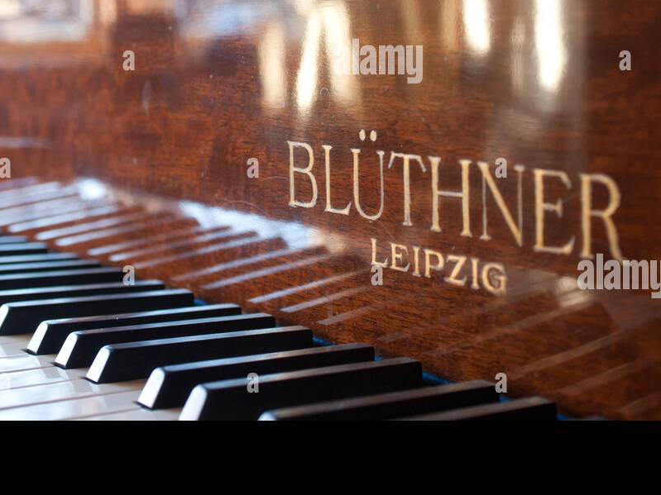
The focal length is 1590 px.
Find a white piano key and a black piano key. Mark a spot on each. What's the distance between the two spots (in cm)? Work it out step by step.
White piano key: at (40, 395), depth ~ 52.5 cm
Black piano key: at (296, 390), depth ~ 50.7 cm
Offset across the image ~ 8.6 cm
Depth offset = 52.5 - 50.7 = 1.8 cm
Total distance = sqrt(offset across the image**2 + depth offset**2) = sqrt(8.6**2 + 1.8**2) = 8.8 cm
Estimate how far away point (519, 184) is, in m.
0.521
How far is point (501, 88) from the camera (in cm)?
52.7
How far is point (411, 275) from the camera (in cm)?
56.0
